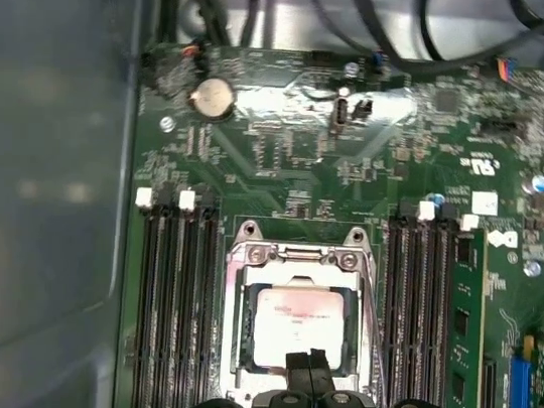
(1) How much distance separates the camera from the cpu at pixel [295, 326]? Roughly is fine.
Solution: 19 centimetres
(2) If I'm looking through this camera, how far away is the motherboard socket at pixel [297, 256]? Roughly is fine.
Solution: 20 centimetres
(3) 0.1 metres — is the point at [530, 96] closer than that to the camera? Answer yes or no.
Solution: no
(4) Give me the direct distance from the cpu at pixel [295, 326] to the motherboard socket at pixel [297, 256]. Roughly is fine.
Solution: 3 centimetres
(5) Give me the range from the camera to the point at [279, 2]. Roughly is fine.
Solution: 23 centimetres
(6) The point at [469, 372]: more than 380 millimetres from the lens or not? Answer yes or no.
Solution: no
